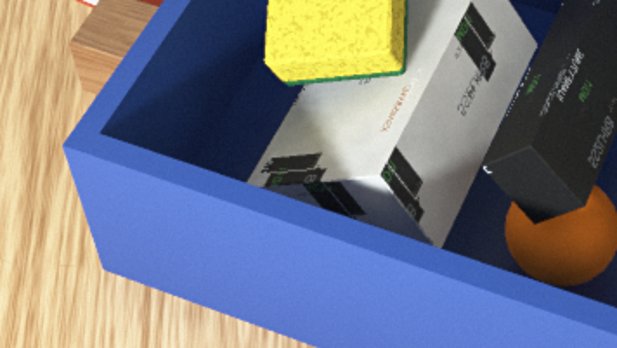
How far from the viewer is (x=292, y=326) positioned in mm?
810

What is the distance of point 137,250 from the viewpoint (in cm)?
81.9

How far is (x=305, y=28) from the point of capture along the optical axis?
0.80m

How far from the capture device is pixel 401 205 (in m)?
0.76

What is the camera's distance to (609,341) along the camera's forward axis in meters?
0.68
